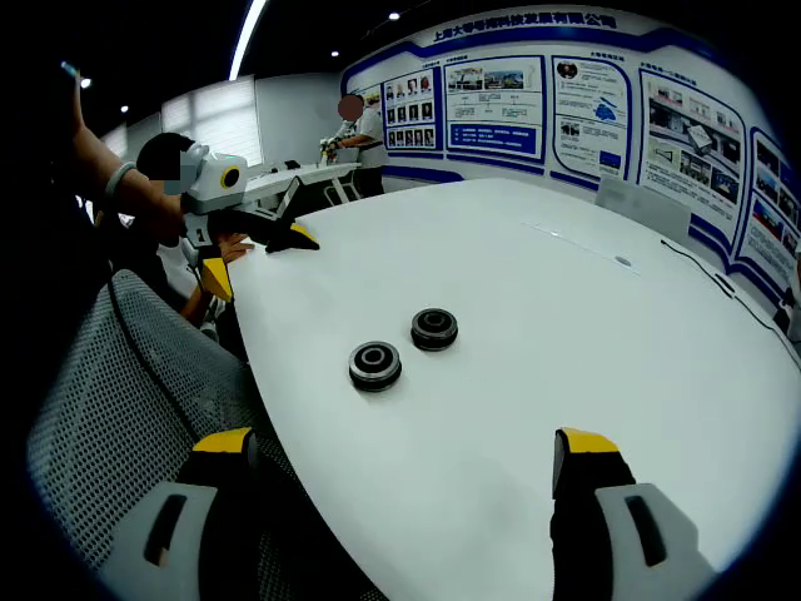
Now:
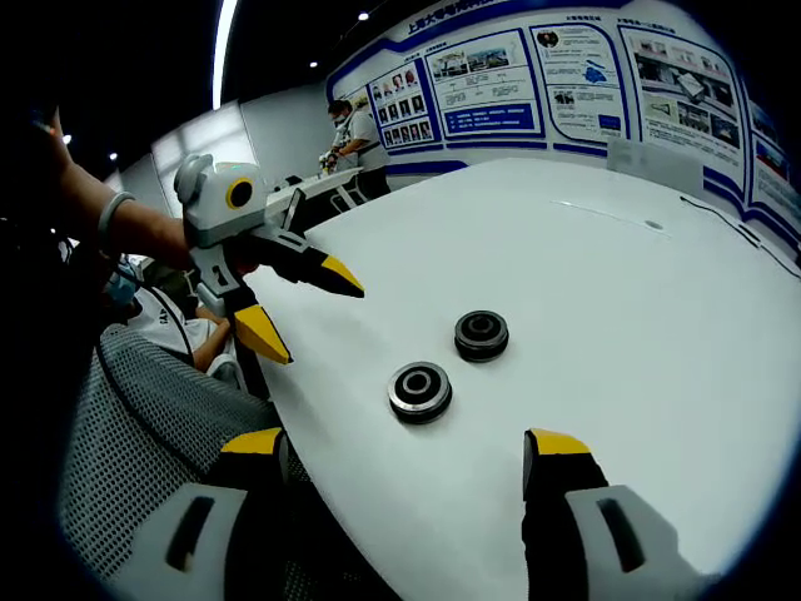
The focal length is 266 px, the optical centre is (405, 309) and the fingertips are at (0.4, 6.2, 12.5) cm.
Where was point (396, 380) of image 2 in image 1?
[356, 352]
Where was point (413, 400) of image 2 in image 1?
[368, 369]
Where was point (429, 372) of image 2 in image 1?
[385, 350]
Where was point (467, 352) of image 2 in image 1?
[419, 340]
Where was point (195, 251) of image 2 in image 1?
[189, 215]
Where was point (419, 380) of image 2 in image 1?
[376, 354]
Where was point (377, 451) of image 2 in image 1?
[332, 407]
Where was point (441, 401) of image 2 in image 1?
[391, 373]
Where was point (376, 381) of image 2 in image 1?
[338, 350]
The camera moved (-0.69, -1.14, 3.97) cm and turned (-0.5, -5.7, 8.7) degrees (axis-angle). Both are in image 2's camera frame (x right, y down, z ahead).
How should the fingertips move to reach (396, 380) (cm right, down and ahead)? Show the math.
Same point in image 1: (356, 352)
Lens distortion: small
Corrected for the turn = (356, 352) rotated by (0.5, 5.7, -8.7) degrees = (390, 354)
Disparity in y = 354 − 380 = -26 px
Pixels from centre = 354 − 309 = 45 px
Depth = (focal length × move down − pixels from centre × move ahead) ÷ disparity = (266 × (-1.14) − 45 × 3.97) ÷ (-26) = (-303.24 − 178.65) ÷ (-26) = -481.89 ÷ (-26) = 18.5 cm
Right of the camera = (x − centre x) × depth ÷ focal length = (396 − 405) × 18.5 ÷ 266 = -0.6 cm
Down from the camera = (y − centre y) × depth ÷ focal length = (380 − 309) × 18.5 ÷ 266 = 4.9 cm
From the fingertips = (right, down, depth) − fingertips = (-0.6, 4.9, 18.5) − (0.4, 6.2, 12.5) = (-1.0, -1.3, 6.0) cm
Would the fingertips close on that exact spot? no
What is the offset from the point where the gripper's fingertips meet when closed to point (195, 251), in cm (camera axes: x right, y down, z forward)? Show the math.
Same point in image 1: (189, 215)
Lens distortion: too large to triangulate
Estimated depth ≈ 16.9 cm
Right of the camera ≈ -17.7 cm
Down from the camera ≈ -4.9 cm
From the fingertips = (right, down, depth) − fingertips = (-17.7, -4.9, 16.9) − (0.4, 6.2, 12.5) = (-18.1, -11.1, 4.4) cm
Would the fingertips close on that exact spot? no
